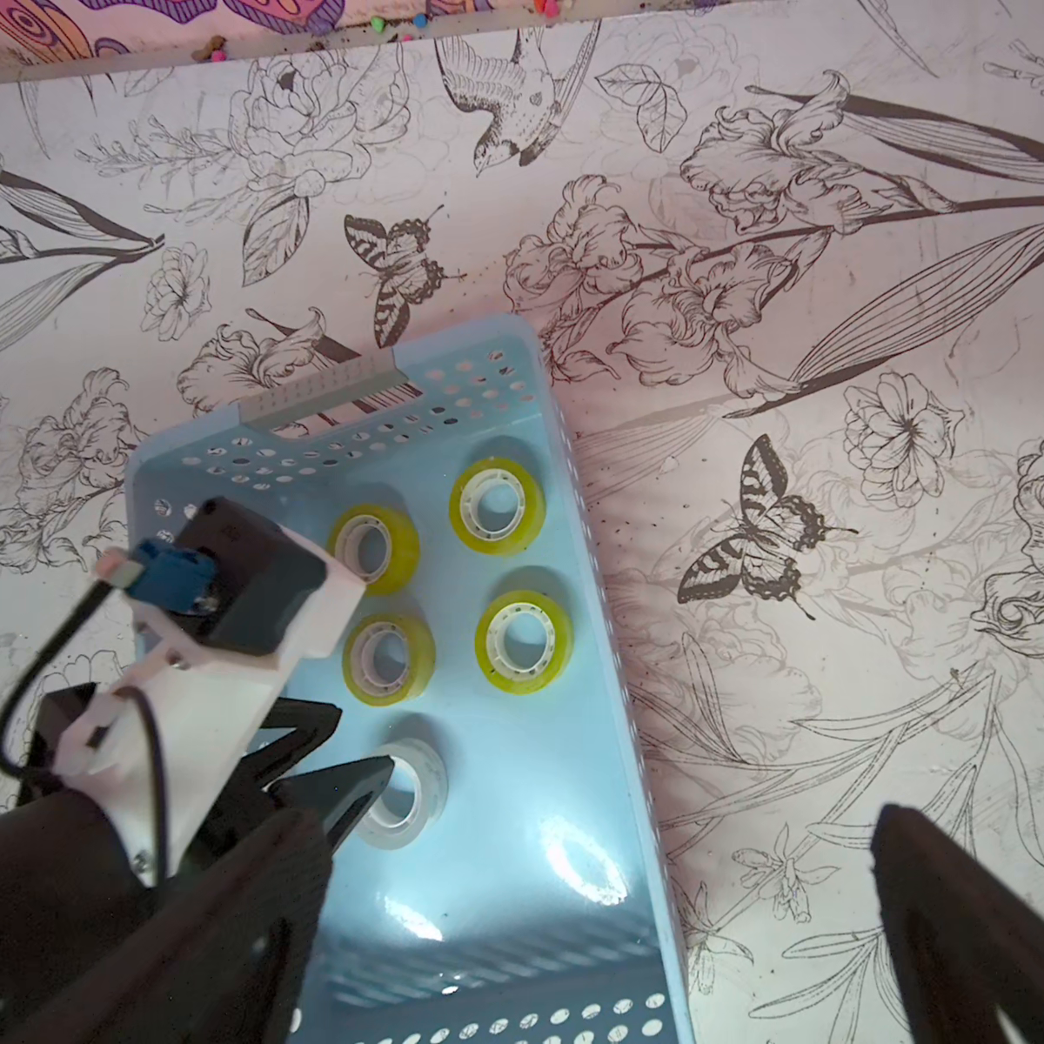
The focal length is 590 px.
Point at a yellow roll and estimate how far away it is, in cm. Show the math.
Position in the image: (515, 679)
Edge pixels: (486, 678), (558, 606)
Span in the image = √((558 - 486)² + (678 - 606)²) = 102 px
True span ≈ 5.0 cm
Depth = focal length · true span / span in the image = 590 · 5.0 / 102 = 28.9 cm
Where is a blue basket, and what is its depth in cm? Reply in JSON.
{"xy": [503, 929], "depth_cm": 29.5}
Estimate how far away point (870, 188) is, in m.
0.314
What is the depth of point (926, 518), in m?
0.285
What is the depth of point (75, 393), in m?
0.404
